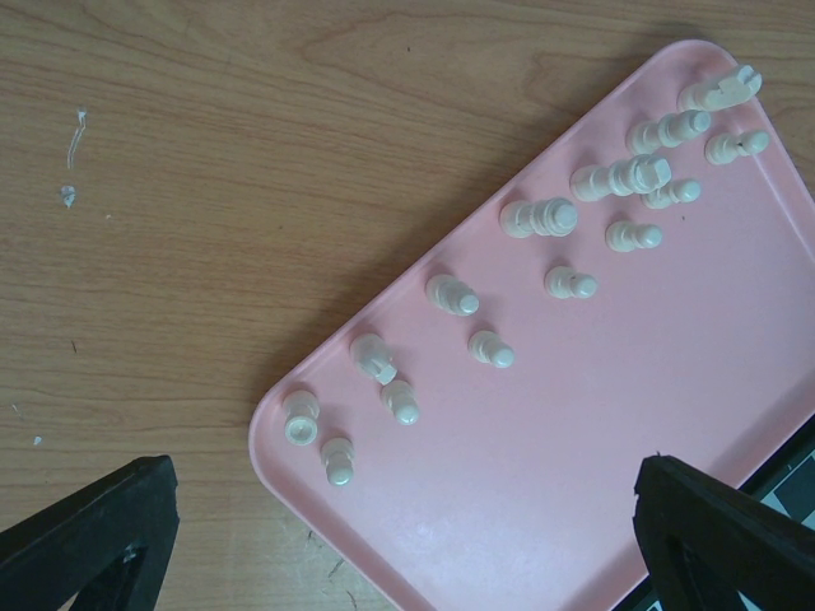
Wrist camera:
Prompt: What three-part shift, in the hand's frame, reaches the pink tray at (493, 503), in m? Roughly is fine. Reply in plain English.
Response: 0.05 metres to the right, 0.13 metres down and 0.12 metres forward from the fingertips.

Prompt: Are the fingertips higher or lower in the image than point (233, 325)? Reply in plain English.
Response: In the image, the fingertips appear lower than point (233, 325).

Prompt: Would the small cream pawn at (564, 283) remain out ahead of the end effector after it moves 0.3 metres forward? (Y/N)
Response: N.

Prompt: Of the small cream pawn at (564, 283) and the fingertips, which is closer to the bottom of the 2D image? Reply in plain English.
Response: The fingertips are nearer the bottom of the 2D image than the small cream pawn at (564, 283).

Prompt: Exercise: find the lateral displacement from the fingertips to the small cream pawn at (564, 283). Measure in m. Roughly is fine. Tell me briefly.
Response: 0.08 metres to the right.

